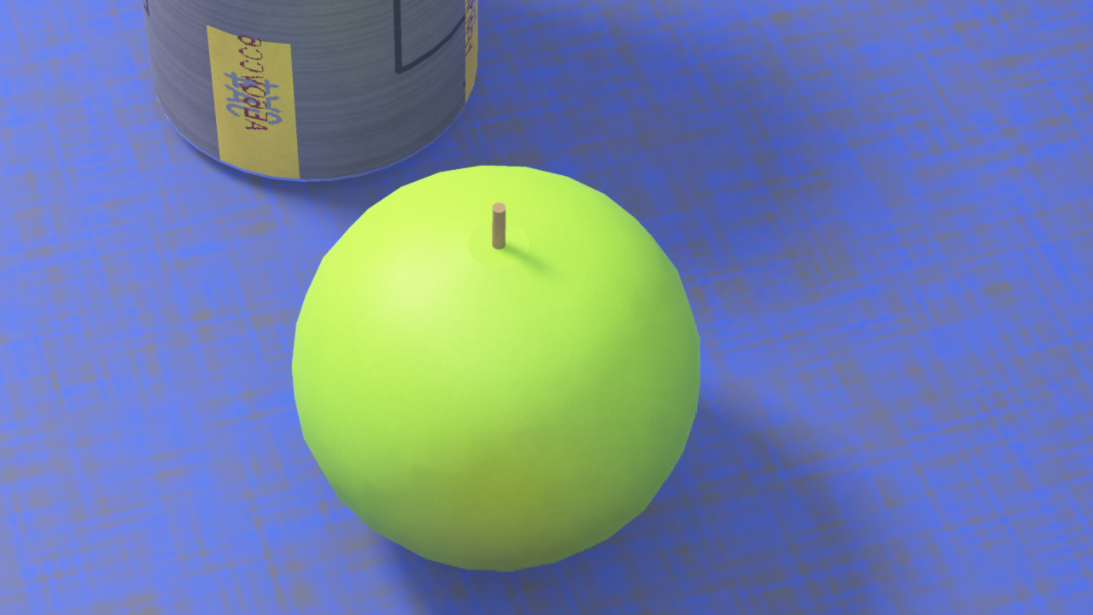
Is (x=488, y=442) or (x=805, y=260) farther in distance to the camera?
(x=805, y=260)

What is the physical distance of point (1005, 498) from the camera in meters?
0.557

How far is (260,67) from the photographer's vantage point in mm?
576

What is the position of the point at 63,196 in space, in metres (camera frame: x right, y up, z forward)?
(-0.106, 0.024, 0.603)

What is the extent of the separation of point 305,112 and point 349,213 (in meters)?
0.028

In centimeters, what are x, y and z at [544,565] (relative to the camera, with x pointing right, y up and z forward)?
(0.0, -4.9, 52.7)

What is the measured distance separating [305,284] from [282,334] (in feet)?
0.048

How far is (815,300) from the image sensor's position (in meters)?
0.589

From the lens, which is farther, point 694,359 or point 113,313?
point 113,313

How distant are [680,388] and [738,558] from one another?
0.051m

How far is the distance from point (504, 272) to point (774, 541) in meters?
0.091

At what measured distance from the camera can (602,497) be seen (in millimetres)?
505

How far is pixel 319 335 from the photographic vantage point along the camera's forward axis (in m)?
0.509

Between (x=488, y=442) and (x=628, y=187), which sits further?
(x=628, y=187)

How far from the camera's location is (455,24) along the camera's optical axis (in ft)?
1.942

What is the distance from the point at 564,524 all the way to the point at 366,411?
0.042 metres

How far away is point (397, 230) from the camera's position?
1.668 feet

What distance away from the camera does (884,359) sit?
0.579 metres

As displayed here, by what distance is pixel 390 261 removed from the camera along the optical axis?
1.652ft

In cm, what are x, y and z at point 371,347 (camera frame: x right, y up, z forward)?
(-3.2, -0.7, 49.8)

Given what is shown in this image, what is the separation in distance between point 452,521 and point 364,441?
2.2cm
